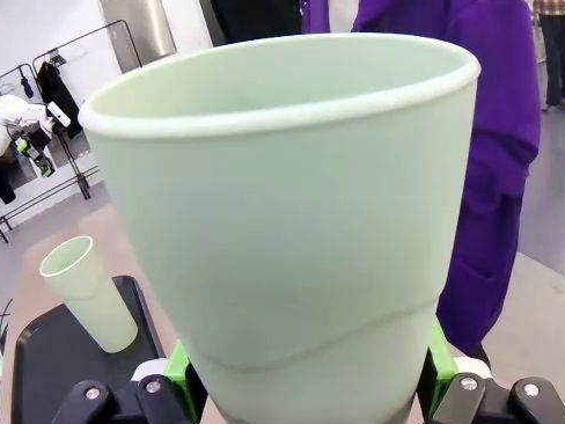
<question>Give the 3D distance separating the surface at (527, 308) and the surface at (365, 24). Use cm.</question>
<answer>146.7</answer>
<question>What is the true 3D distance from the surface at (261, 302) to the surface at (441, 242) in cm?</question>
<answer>3.4</answer>
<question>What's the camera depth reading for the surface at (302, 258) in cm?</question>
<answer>6.2</answer>
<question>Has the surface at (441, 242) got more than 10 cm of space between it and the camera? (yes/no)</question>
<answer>no</answer>
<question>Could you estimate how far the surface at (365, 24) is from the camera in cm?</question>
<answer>49.7</answer>
